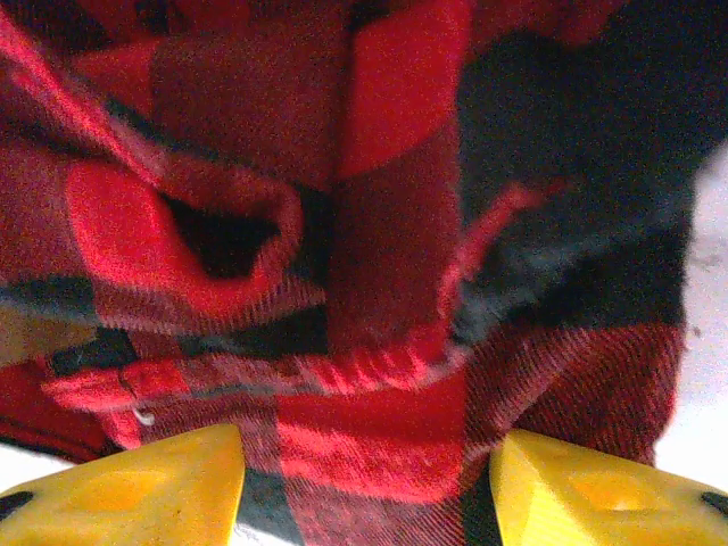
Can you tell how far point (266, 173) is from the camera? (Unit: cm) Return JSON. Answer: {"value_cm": 8.8}
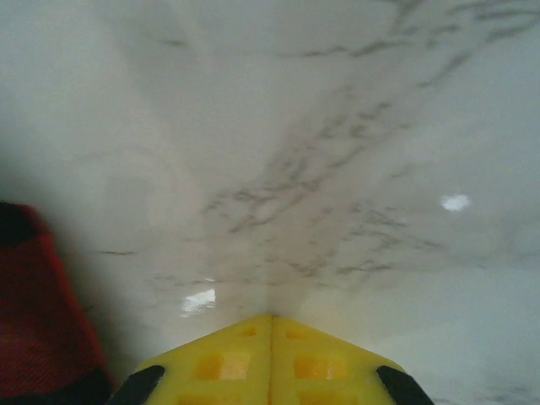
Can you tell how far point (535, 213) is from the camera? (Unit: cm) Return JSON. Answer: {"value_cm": 7.3}
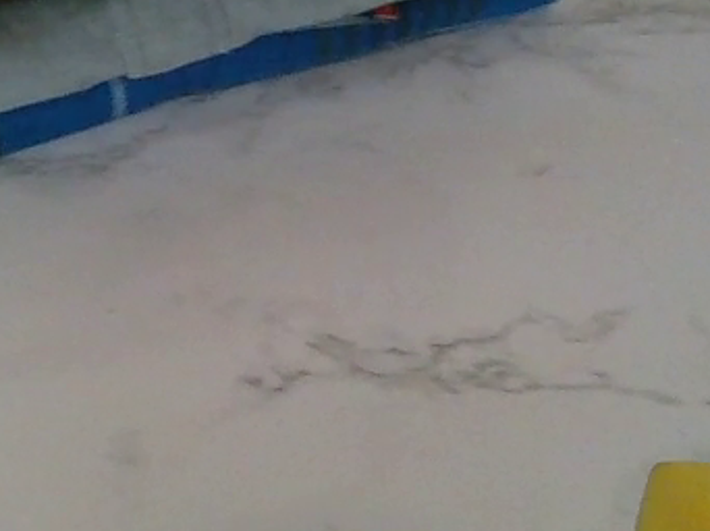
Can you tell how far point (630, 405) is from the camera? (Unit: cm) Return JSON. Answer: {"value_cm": 20.2}
